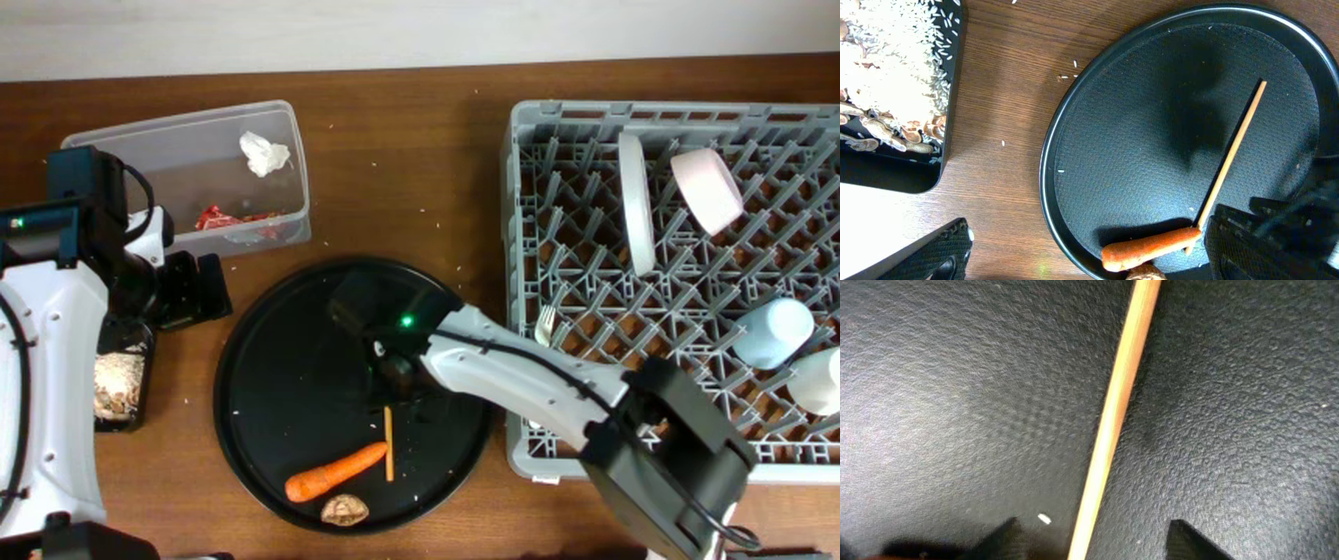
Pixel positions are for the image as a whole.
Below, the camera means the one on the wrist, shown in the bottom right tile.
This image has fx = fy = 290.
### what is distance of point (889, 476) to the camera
The camera is separated from point (889, 476) by 6.0 inches.

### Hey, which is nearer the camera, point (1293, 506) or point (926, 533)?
Of the two, point (1293, 506) and point (926, 533), the one nearest the camera is point (1293, 506).

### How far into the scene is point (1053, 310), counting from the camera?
Along the camera's viewing axis, point (1053, 310) is 4.2 inches out.

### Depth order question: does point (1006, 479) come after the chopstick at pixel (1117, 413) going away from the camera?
Yes.

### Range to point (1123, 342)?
From where the picture was taken, point (1123, 342) is about 4.1 inches away.

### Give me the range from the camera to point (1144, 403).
Point (1144, 403) sits 4.4 inches from the camera.

